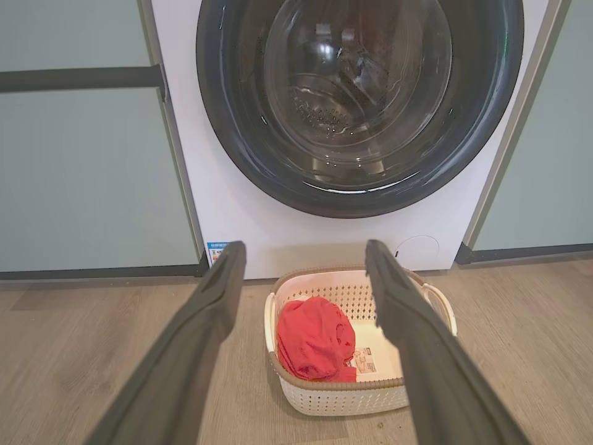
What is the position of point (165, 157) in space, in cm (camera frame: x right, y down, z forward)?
(-23.2, -11.6, 55.5)

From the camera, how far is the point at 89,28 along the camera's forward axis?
42.9 centimetres

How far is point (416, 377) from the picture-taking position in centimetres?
6.8

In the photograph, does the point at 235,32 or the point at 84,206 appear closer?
the point at 235,32

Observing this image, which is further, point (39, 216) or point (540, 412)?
point (39, 216)

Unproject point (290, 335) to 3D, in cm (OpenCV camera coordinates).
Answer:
(-0.9, 18.4, 50.3)

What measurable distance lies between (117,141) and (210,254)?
0.291 metres

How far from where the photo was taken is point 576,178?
2.042 feet

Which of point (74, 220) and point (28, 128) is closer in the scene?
point (28, 128)

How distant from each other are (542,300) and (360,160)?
0.591 m

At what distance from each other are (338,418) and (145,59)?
2.132ft

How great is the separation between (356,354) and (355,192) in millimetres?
319

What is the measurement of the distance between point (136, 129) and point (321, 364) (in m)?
0.487

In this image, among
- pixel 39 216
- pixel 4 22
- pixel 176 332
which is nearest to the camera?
pixel 176 332

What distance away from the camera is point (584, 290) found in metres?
0.728

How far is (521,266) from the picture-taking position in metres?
0.808

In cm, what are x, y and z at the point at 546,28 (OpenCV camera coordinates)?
(40.7, -31.6, 44.6)

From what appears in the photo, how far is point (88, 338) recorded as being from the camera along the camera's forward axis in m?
0.672

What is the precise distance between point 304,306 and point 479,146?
16.27 inches

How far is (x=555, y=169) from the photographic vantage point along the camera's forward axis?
0.604 metres

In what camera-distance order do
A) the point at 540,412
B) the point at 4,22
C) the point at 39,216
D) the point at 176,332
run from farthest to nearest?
the point at 39,216
the point at 540,412
the point at 4,22
the point at 176,332

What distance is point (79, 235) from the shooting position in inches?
25.61

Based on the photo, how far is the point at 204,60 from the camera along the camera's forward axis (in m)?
0.436
